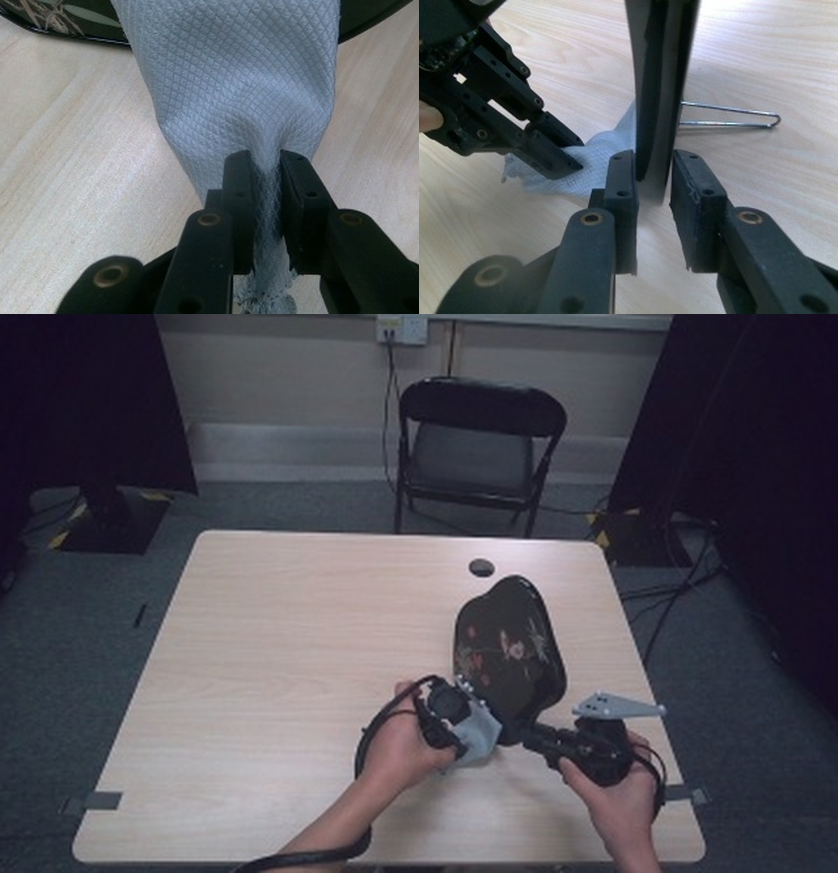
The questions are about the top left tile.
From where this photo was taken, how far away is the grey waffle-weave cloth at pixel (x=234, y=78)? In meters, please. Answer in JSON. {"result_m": 0.092}
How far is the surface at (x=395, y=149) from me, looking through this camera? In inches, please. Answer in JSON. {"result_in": 5.2}
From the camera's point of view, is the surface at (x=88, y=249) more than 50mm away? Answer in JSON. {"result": true}
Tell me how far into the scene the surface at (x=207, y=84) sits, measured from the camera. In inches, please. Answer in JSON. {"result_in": 3.7}
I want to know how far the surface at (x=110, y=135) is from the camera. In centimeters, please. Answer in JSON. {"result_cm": 12.6}
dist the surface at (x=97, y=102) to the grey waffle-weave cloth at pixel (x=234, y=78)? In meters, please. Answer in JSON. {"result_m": 0.067}
